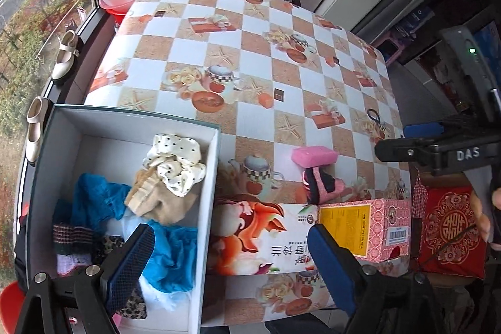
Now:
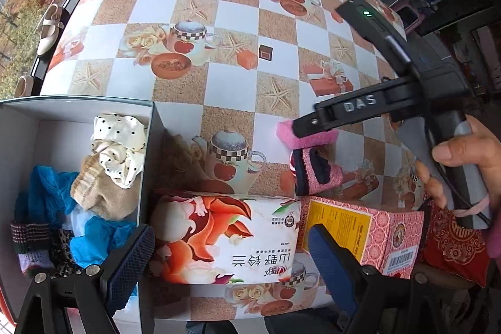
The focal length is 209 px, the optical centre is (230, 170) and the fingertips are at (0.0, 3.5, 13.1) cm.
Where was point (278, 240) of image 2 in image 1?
[303, 234]
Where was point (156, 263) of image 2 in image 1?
[212, 256]
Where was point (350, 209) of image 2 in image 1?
[354, 205]
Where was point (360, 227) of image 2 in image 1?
[363, 214]
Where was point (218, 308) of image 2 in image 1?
[249, 308]
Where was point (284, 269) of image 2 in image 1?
[309, 258]
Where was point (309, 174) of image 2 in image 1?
[319, 185]
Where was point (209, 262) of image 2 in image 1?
[254, 252]
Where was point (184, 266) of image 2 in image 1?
[234, 257]
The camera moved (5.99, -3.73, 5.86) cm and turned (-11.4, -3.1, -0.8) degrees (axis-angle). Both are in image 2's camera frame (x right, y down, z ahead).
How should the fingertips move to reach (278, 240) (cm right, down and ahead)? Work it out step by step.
Match in image 1: (303, 234)
Lens distortion: small
With the camera's turn undone = (303, 234) rotated by (11.4, 3.1, 0.8) degrees = (312, 192)
Parallax in y = 192 - 240 = -48 px
Pixels from centre = 192 - 170 = 22 px
Depth = (focal length · move down - pixels from centre · move ahead) / parallax = (209 · (-3.73) - 22 · 5.86) / (-48) = (-779.57 - 128.92) / (-48) = -908.49 / (-48) = 18.9 cm
Right of the camera ≈ 4.6 cm
Down from the camera ≈ 6.8 cm
From the fingertips = (right, down, depth) - fingertips = (4.6, 6.8, 18.9) - (0.0, 3.5, 13.1) = (4.6, 3.3, 5.8) cm
Between the fingers? no
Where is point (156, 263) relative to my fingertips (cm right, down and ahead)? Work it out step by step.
Match in image 1: (212, 256)
Lens distortion: too large to triangulate
Depth ≈ 17.4 cm
Right of the camera ≈ -7.0 cm
Down from the camera ≈ 8.9 cm
From the fingertips = (right, down, depth) - fingertips = (-7.0, 8.9, 17.4) - (0.0, 3.5, 13.1) = (-7.0, 5.4, 4.3) cm
Between the fingers? no
